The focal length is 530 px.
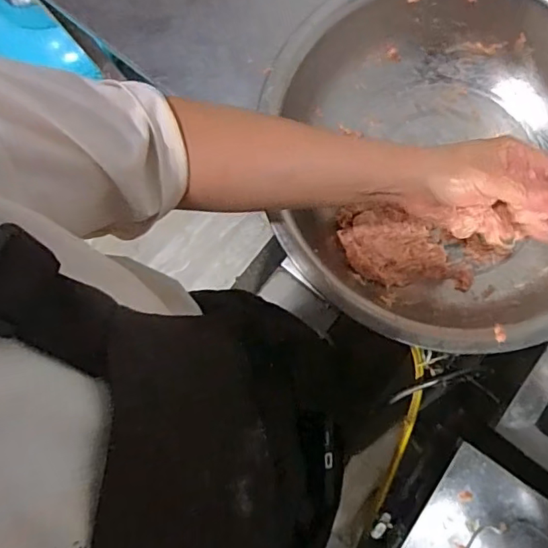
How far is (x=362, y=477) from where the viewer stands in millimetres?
1254

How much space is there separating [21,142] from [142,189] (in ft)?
0.27

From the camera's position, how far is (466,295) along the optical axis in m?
0.52

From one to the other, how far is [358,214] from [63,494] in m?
0.37

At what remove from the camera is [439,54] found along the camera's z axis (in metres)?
0.55

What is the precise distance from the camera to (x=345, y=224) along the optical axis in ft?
1.77

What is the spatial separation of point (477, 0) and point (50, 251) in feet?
1.58

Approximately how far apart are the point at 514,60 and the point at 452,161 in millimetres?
290

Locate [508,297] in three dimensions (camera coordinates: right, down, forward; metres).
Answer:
(0.237, 0.021, 0.495)

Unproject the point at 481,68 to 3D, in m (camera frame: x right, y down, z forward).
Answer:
(0.241, -0.239, 0.550)

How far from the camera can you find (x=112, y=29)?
0.65 meters

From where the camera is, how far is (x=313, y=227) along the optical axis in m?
0.57

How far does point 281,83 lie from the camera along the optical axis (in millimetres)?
488

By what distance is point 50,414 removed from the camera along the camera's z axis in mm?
239

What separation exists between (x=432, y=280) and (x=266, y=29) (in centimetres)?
36.1

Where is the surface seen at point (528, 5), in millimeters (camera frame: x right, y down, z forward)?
(263, -278, 473)

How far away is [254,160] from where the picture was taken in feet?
1.19
